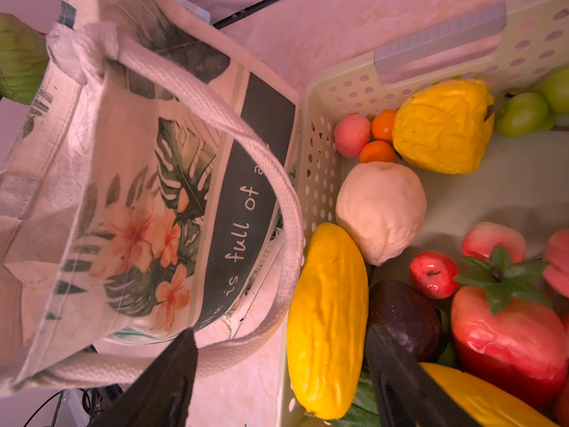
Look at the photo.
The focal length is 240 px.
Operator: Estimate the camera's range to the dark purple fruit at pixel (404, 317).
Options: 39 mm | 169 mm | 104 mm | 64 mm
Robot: 169 mm
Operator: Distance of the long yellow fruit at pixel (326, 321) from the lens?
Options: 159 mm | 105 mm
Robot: 159 mm
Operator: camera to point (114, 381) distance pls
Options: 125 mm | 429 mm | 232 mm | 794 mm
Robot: 125 mm
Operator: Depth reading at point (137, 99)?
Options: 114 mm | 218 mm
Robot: 114 mm
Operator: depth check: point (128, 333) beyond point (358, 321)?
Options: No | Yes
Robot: No
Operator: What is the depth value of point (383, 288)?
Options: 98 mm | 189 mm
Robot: 189 mm
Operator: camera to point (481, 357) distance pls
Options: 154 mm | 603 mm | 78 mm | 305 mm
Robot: 154 mm
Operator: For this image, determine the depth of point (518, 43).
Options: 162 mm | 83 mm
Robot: 162 mm
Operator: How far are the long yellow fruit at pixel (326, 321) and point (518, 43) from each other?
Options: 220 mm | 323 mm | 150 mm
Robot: 220 mm
